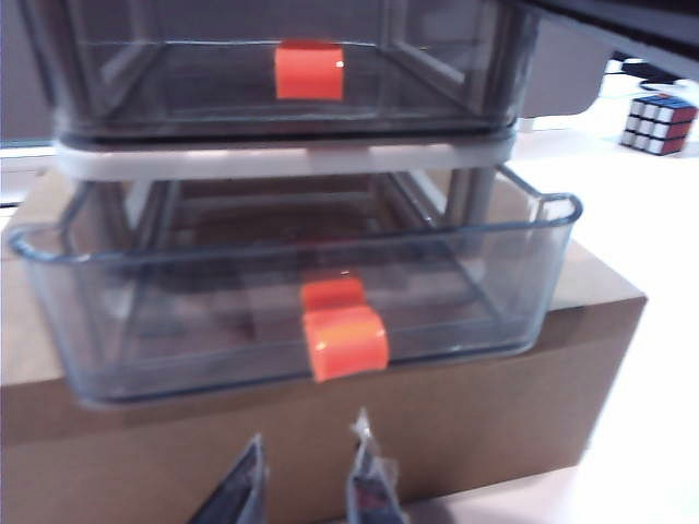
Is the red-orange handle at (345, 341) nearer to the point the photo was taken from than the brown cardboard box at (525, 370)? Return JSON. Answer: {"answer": true}
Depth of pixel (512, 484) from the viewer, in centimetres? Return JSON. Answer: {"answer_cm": 21.5}
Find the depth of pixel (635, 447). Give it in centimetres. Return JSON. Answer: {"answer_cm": 23.6}
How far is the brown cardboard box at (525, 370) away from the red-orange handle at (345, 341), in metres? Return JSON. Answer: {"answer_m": 0.089}
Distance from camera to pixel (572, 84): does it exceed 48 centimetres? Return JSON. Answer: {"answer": true}
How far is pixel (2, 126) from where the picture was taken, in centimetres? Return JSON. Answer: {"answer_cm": 50.7}
